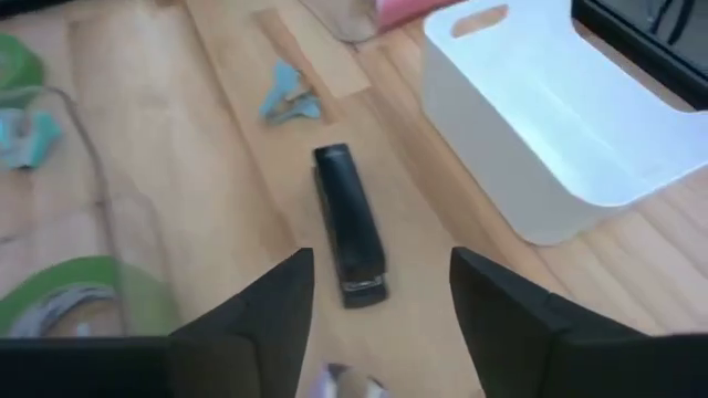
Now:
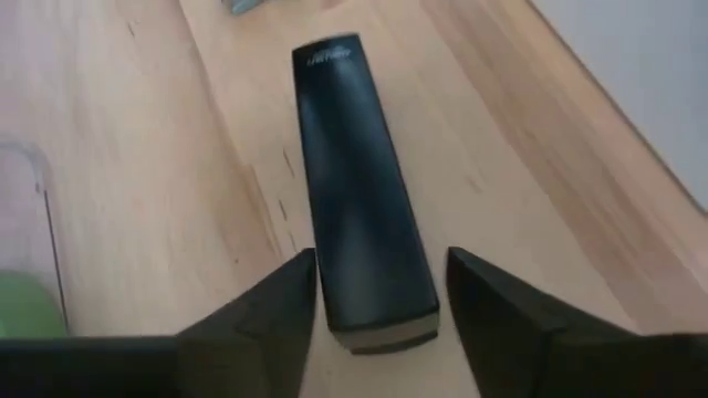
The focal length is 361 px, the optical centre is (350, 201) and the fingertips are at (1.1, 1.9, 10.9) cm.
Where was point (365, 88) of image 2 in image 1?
[352, 170]
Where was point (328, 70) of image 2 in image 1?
[333, 161]
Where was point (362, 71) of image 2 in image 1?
[348, 162]
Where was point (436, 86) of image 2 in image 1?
[387, 170]
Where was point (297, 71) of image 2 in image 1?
[318, 160]
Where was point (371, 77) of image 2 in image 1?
[353, 165]
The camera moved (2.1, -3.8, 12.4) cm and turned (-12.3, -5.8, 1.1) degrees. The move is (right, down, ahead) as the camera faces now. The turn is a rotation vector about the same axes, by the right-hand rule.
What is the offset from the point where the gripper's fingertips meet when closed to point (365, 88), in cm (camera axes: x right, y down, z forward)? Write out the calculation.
Match in image 1: (352, 170)
Lens distortion: small
With the camera's turn undone = (352, 170) rotated by (12.3, 5.8, -1.1) degrees = (388, 88)
Disparity in x = 388 − 365 = 23 px
Pixels from centre = 388 − 350 = 38 px
Depth = (focal length × move right − pixels from centre × move ahead) ÷ disparity = (361 × 2.1 − 38 × 12.4) ÷ 23 = (758.1 − 471.2) ÷ 23 = 286.9 ÷ 23 = 12.5 cm
Right of the camera = (x − centre x) × depth ÷ focal length = (365 − 350) × 12.5 ÷ 361 = 0.5 cm
Down from the camera = (y − centre y) × depth ÷ focal length = (88 − 201) × 12.5 ÷ 361 = -3.9 cm
From the fingertips = (right, down, depth) − fingertips = (0.5, -3.9, 12.5) − (1.1, 1.9, 10.9) = (-0.6, -5.8, 1.6) cm
Would closing now pinch that exact spot? no
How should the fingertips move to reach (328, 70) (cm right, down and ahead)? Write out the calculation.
Match in image 1: (333, 161)
Lens distortion: small
With the camera's turn undone = (333, 161) rotated by (12.3, 5.8, -1.1) degrees = (368, 79)
Disparity in x = 368 − 328 = 40 px
Pixels from centre = 368 − 350 = 18 px
Depth = (focal length × move right − pixels from centre × move ahead) ÷ disparity = (361 × 2.1 − 18 × 12.4) ÷ 40 = (758.1 − 223.2) ÷ 40 = 534.9 ÷ 40 = 13.4 cm
Right of the camera = (x − centre x) × depth ÷ focal length = (328 − 350) × 13.4 ÷ 361 = -0.8 cm
Down from the camera = (y − centre y) × depth ÷ focal length = (70 − 201) × 13.4 ÷ 361 = -4.9 cm
From the fingertips = (right, down, depth) − fingertips = (-0.8, -4.9, 13.4) − (1.1, 1.9, 10.9) = (-1.9, -6.8, 2.5) cm
Would closing now pinch that exact spot? no
